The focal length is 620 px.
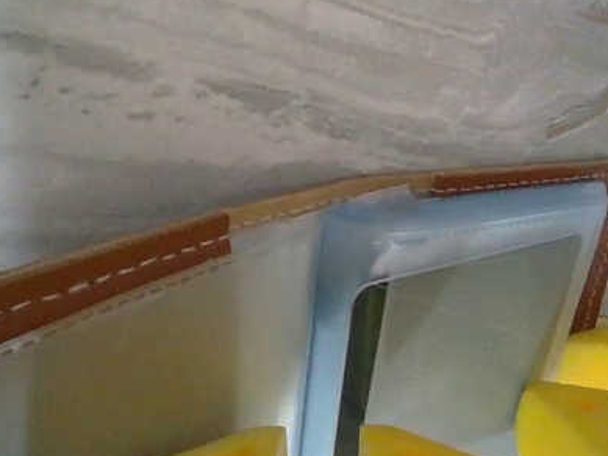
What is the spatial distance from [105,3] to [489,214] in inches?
2.65

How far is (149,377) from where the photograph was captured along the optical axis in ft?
0.274

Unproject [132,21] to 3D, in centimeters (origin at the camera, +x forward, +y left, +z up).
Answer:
(7.5, 2.1, 2.5)

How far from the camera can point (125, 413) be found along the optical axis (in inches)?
3.25

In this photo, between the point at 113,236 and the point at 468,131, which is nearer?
the point at 113,236

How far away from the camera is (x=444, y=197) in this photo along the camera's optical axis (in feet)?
0.349

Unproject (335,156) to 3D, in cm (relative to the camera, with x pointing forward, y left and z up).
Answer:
(9.7, -0.5, 1.1)

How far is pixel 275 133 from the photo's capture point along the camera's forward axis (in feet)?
0.296

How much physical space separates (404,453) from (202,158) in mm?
48

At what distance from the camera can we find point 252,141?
8.9 cm

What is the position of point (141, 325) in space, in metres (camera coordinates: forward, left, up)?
(0.081, 0.021, -0.013)

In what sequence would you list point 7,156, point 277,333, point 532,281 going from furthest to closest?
point 532,281
point 277,333
point 7,156

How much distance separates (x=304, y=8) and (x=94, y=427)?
6.3 centimetres

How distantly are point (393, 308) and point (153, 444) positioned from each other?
4.1cm

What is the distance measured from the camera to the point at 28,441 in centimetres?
7.6

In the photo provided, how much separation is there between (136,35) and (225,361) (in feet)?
0.153

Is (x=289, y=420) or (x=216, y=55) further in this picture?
(x=289, y=420)

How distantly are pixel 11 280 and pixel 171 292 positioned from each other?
0.065ft

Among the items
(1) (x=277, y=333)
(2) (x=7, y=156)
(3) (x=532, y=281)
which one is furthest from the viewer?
(3) (x=532, y=281)

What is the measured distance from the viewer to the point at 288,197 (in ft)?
0.301

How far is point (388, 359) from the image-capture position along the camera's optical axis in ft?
0.328

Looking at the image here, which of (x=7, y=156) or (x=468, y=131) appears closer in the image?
(x=7, y=156)

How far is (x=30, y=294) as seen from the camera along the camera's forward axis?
0.072m
